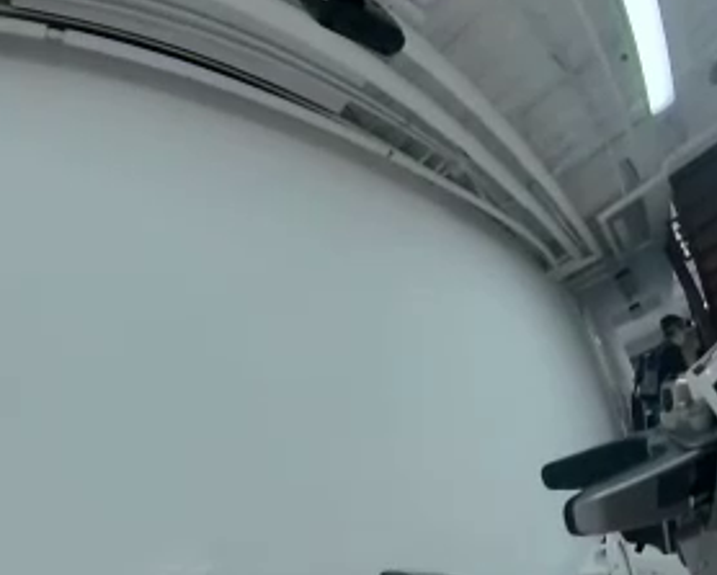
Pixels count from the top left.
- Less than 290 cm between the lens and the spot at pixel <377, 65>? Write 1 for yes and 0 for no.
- 1
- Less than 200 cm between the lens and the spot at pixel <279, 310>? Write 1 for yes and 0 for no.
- 1
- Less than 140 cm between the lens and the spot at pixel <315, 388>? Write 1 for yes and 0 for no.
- 1
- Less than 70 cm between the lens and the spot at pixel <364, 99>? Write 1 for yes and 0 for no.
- 0
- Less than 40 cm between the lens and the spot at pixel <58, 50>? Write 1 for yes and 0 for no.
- 0
